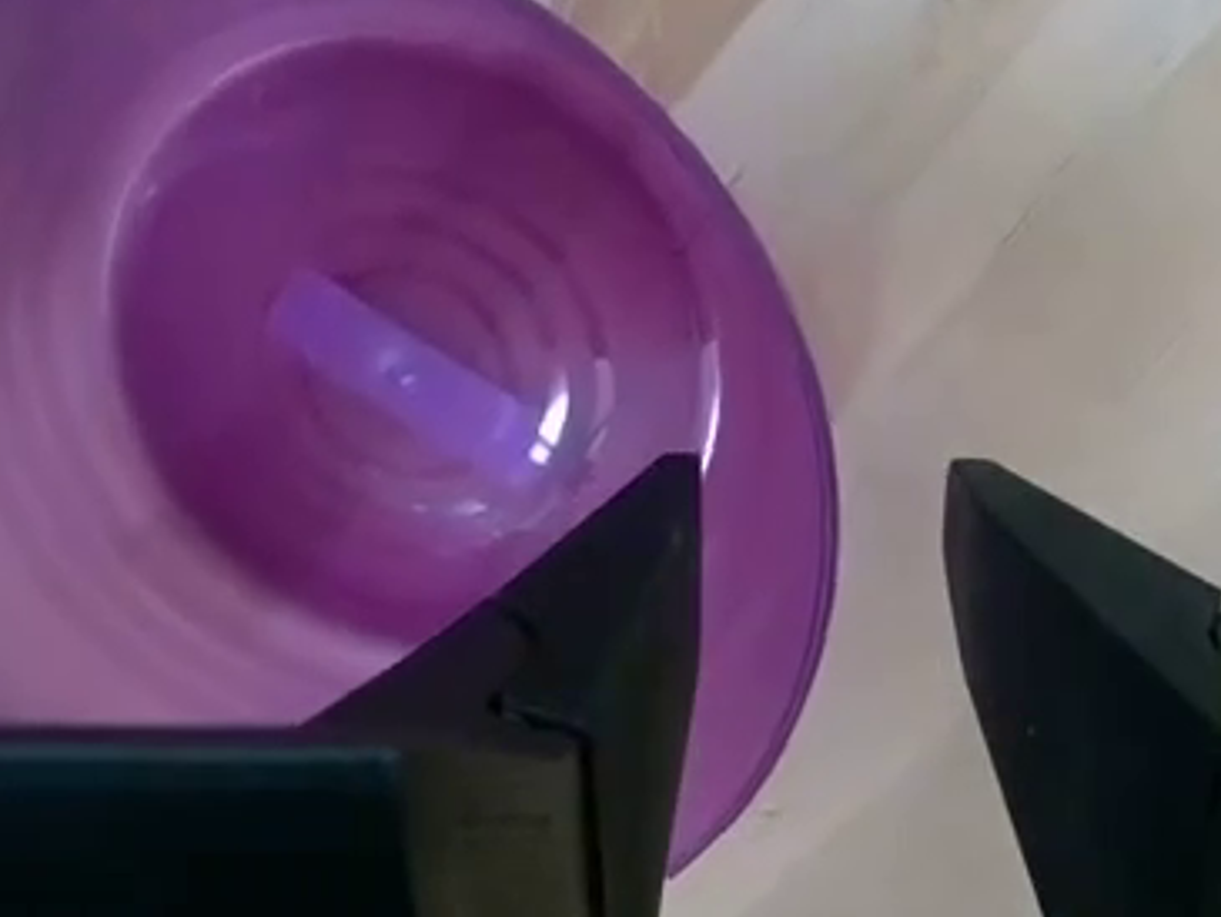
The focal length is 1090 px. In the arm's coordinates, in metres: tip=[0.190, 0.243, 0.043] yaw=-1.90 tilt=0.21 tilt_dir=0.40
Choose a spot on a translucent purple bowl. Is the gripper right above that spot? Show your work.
Translucent purple bowl: pixel (235, 279)
Where the gripper would land: (850, 414)
Error right in the picture ≈ -0.091 m
Error up in the picture ≈ 0.019 m
Picture right, in the arm's axes = (cos(yaw), sin(yaw)) = (cos(-1.90), sin(-1.90)) = (-0.323, -0.946)
Picture up, in the arm's axes = (-sin(yaw), cos(yaw)) = (0.946, -0.323)
Move = error right · picture right + error up · picture up = -0.091 · (-0.323, -0.946) + 0.019 · (0.946, -0.323) = (0.047, 0.080) m
Target = tip + move = (0.190, 0.243) + (0.047, 0.080) = (0.237, 0.323) m
Distance to move = √(0.047² + 0.080²) = 0.093 m
Lined up (within 0.02 m)? 0.093 ≥ 0.02, so no
